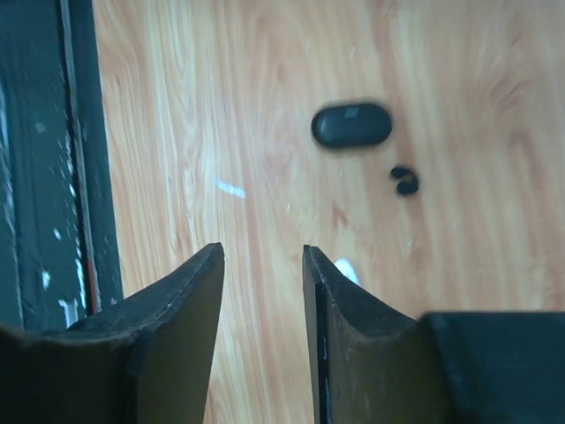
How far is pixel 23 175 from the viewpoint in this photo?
1.174ft

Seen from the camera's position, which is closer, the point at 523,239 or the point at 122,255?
the point at 523,239

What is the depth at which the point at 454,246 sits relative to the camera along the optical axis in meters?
0.315

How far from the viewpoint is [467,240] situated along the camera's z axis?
1.030ft

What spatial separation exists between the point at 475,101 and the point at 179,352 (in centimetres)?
32.6

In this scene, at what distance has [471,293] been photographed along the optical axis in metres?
0.311

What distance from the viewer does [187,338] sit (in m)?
0.089

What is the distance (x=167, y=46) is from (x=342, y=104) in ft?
0.579

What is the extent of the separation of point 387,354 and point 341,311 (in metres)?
0.036

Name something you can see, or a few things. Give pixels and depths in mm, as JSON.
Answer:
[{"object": "small white fleck", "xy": [229, 188], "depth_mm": 338}]

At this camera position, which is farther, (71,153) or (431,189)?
(71,153)

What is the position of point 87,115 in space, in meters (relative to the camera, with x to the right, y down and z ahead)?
(-0.188, -0.093, 0.359)

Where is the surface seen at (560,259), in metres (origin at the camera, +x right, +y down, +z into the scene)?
(0.223, 0.038, 0.306)

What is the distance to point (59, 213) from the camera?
0.353 meters

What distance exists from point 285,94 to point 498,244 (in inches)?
8.63

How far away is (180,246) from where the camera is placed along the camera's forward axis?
1.112ft

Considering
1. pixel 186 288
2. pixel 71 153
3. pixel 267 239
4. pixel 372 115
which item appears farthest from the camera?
pixel 71 153

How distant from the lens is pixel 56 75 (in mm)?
362
